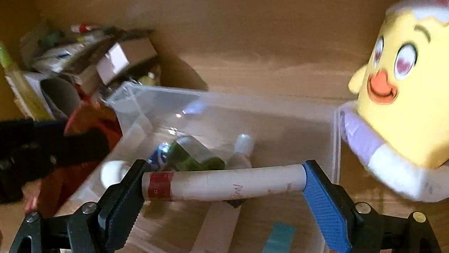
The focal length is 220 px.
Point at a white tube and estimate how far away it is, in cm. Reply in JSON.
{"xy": [207, 185], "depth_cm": 9.9}
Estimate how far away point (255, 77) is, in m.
0.318
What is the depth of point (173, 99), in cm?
25.0
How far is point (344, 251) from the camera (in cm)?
5.4
